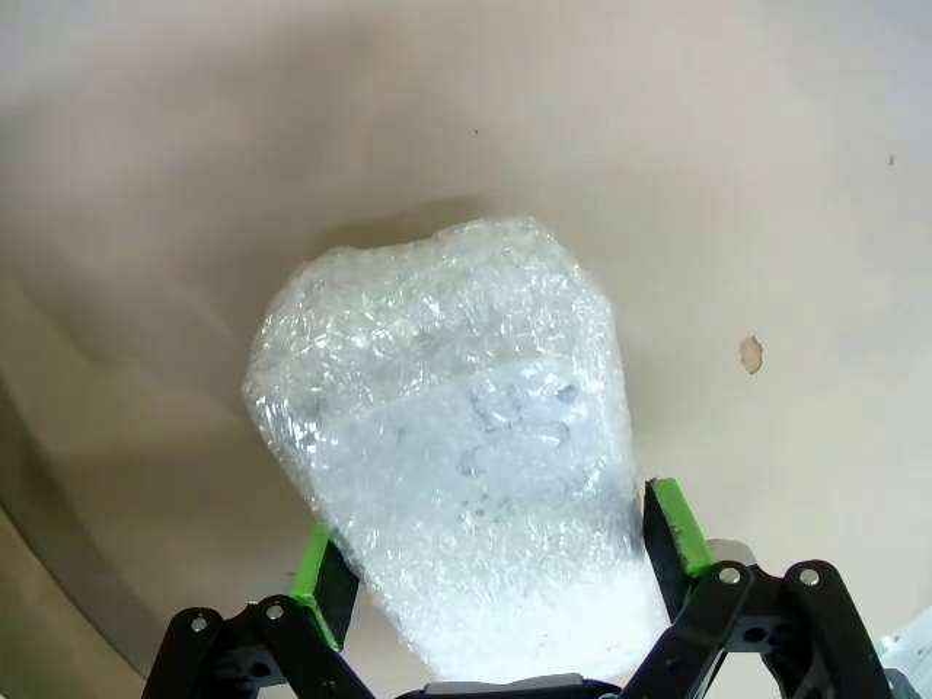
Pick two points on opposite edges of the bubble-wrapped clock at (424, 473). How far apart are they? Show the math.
Real span ≈ 7.8 cm
Edges: (305, 496), (630, 434)
Span in pixels = √((630 - 305)² + (496 - 434)²) = 331 px
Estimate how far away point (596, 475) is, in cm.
11.9
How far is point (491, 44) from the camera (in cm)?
12.3
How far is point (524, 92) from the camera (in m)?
0.129
